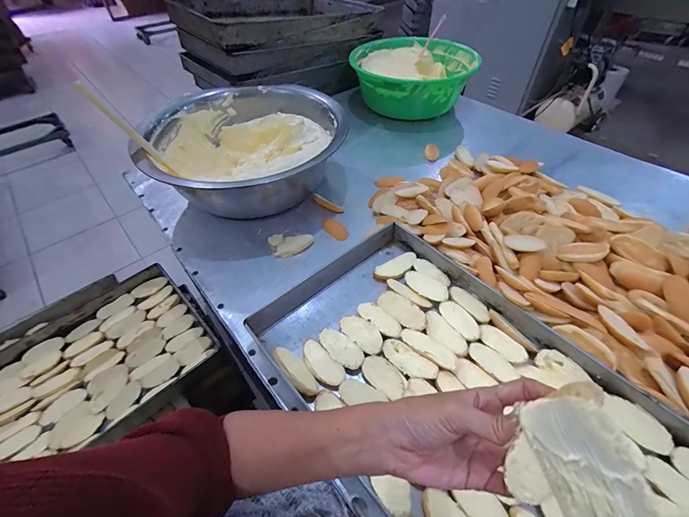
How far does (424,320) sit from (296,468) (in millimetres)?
322

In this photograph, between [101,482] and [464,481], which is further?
[464,481]

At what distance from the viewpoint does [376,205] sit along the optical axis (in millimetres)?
751

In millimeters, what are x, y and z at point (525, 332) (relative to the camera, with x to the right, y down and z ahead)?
(302, 123, 532)

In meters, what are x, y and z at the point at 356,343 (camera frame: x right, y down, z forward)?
(0.021, 0.141, 0.531)

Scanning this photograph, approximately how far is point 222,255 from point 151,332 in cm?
33.0

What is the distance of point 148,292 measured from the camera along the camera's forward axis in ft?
2.907

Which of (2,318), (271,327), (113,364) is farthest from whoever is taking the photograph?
(2,318)

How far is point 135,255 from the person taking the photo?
1.568 meters

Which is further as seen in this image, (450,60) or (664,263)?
(450,60)

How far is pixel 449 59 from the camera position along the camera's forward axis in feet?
3.628

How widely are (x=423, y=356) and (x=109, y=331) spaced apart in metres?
0.798

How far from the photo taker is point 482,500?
1.272 feet

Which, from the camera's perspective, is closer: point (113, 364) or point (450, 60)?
point (113, 364)

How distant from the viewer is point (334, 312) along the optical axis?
0.589 meters

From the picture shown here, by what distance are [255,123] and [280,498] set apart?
834 millimetres

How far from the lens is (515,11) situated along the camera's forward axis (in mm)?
1705

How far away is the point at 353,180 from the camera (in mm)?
836

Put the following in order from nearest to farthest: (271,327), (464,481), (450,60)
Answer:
(464,481) < (271,327) < (450,60)

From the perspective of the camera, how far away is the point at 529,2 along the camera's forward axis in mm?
1636

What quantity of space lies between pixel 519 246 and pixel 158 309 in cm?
89.1

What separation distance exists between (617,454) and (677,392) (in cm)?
37.2

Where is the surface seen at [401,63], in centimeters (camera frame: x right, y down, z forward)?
(18.6, -63.8, 104.0)
